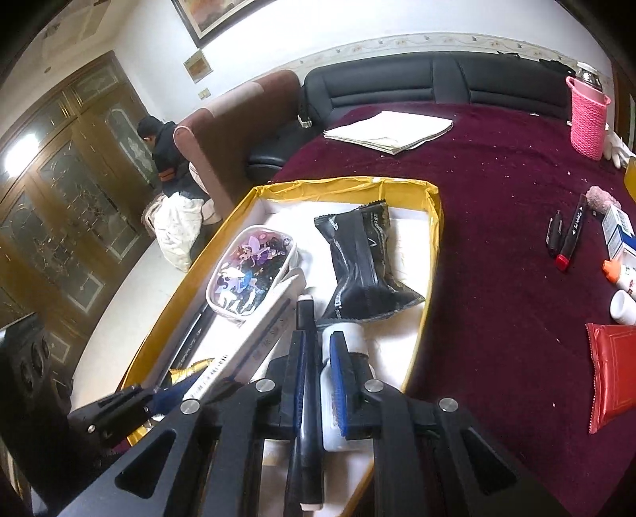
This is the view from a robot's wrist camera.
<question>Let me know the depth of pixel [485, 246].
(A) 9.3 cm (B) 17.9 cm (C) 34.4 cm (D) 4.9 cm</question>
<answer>(B)</answer>
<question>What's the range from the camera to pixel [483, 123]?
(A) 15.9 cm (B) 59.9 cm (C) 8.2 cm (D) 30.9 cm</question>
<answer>(D)</answer>
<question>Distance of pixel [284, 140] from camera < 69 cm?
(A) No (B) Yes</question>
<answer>(A)</answer>
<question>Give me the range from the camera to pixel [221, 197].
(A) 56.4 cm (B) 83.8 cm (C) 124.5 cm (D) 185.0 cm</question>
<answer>(C)</answer>
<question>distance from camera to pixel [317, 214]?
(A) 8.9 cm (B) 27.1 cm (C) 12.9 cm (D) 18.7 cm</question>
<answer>(B)</answer>
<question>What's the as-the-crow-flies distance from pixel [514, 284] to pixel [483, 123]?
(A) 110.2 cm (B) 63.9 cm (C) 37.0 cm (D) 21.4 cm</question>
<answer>(C)</answer>
